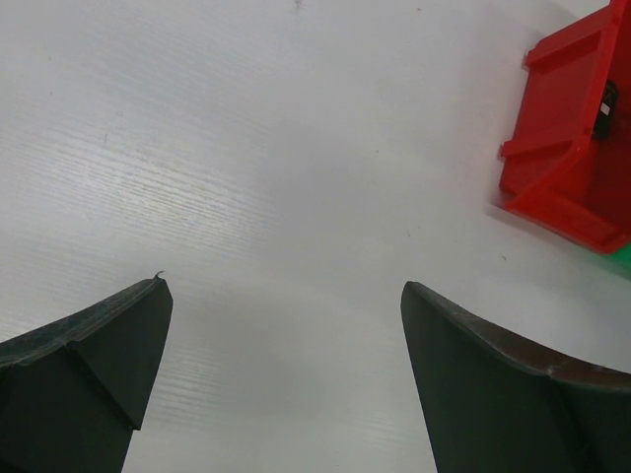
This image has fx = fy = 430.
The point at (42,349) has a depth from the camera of 81 millimeters.
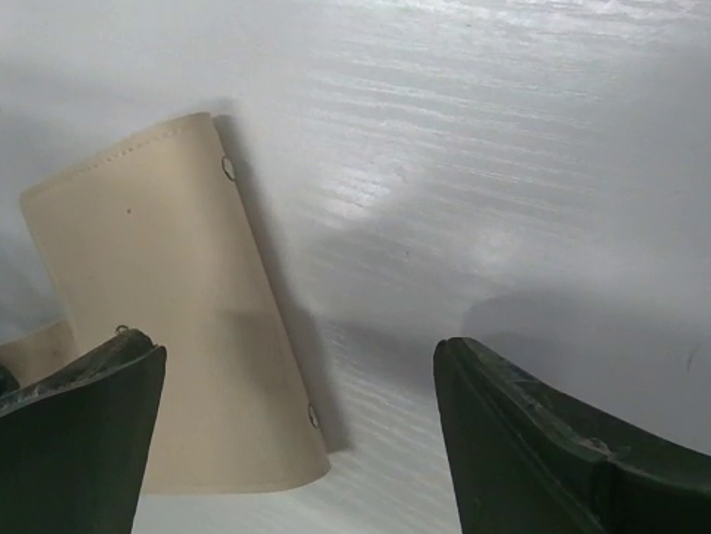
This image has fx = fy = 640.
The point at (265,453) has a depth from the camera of 181 millimeters.
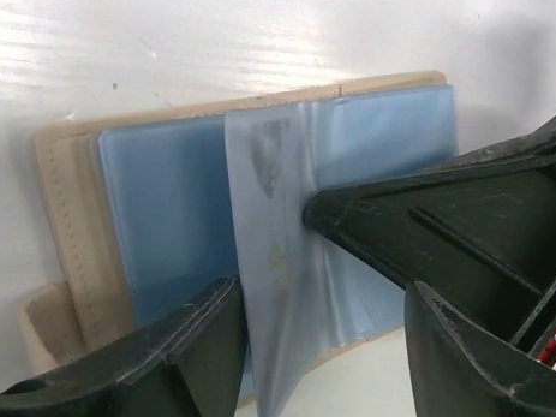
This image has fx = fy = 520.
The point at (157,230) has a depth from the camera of 160 millimeters.
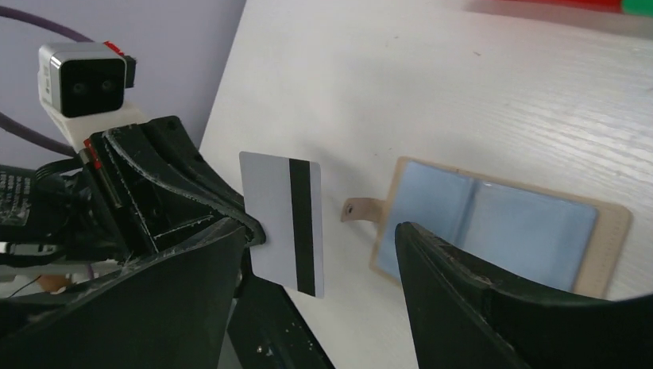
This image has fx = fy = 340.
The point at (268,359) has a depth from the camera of 407 millimeters.
